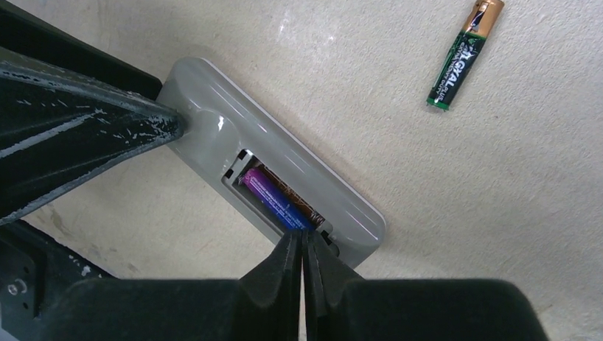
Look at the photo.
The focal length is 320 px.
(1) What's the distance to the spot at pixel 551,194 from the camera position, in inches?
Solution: That's 5.2 inches.
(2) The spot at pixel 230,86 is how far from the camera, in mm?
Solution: Roughly 150 millimeters from the viewpoint.
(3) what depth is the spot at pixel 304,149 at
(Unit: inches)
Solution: I'd say 6.0 inches.
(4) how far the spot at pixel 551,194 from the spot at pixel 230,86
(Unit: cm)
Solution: Estimated: 14.8 centimeters.
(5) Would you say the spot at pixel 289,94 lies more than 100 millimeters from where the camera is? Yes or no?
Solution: yes
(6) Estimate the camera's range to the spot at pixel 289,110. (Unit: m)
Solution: The camera is 0.160 meters from the spot at pixel 289,110.
